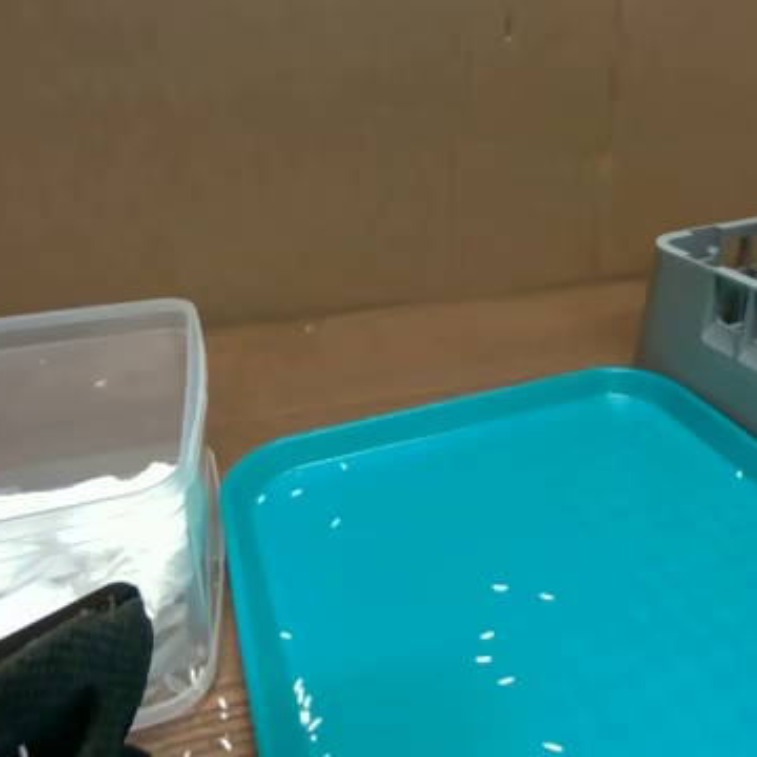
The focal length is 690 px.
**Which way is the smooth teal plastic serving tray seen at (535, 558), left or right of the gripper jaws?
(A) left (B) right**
(B) right

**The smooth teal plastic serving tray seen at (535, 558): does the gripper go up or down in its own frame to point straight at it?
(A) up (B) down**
(B) down

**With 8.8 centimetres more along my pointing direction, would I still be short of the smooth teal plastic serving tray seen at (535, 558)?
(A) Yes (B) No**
(A) Yes

